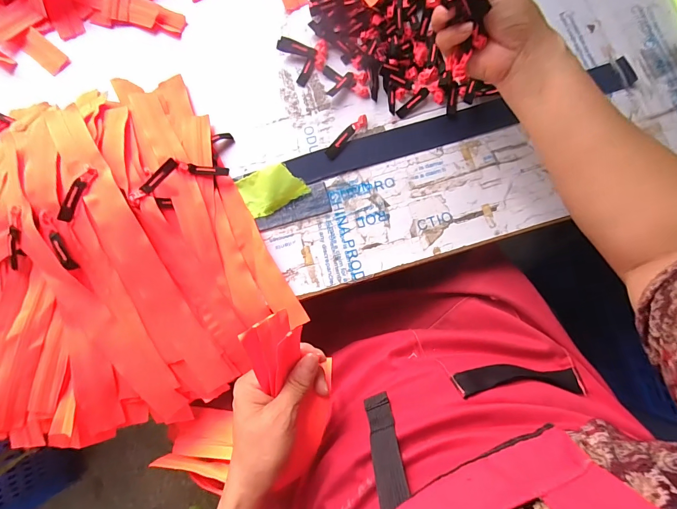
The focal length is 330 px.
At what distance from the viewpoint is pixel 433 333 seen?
1.306ft

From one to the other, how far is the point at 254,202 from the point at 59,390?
0.290m

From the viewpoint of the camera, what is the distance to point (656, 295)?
25.8 centimetres

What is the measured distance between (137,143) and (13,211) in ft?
0.448

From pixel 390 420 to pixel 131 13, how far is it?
589 mm

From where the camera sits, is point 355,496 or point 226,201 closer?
point 355,496

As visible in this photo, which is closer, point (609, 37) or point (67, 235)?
point (67, 235)

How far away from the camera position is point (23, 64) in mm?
450

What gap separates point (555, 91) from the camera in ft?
0.968

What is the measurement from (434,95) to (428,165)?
0.091 metres

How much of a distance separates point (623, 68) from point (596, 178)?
245mm

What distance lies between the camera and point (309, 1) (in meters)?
0.449

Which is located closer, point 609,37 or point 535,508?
point 535,508

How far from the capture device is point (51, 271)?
0.349 meters

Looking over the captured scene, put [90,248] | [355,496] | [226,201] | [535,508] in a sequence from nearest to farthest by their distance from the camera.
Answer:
1. [535,508]
2. [355,496]
3. [90,248]
4. [226,201]

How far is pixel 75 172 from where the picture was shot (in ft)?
1.092

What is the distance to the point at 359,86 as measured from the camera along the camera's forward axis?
16.79 inches

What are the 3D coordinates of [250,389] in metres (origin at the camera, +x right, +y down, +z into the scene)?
(-0.076, 0.117, 0.289)

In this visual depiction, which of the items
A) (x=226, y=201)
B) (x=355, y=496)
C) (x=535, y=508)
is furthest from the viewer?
(x=226, y=201)

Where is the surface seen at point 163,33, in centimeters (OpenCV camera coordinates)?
(-23.5, -29.6, 44.9)

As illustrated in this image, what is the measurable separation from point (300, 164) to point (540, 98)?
0.839 feet

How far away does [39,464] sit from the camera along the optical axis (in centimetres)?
90.8

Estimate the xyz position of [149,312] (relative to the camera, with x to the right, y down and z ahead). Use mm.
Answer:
(-198, 60, 351)
